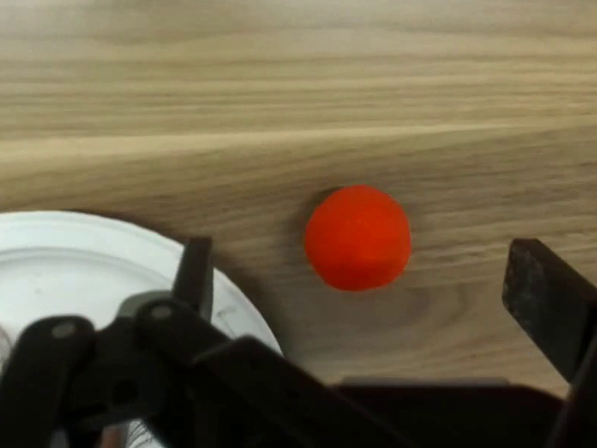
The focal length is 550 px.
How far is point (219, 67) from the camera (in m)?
0.239
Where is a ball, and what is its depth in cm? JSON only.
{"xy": [358, 239], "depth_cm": 21.4}
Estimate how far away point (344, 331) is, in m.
0.272
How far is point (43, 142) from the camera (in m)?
0.240
